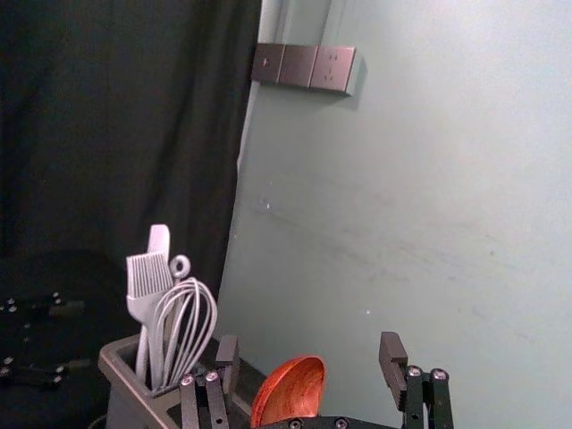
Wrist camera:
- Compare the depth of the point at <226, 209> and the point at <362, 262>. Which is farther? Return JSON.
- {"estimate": "point at <226, 209>"}
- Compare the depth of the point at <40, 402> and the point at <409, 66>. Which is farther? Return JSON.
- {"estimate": "point at <409, 66>"}
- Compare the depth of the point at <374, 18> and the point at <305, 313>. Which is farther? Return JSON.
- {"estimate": "point at <305, 313>"}
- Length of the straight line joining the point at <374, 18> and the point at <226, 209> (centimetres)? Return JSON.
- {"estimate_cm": 56.1}
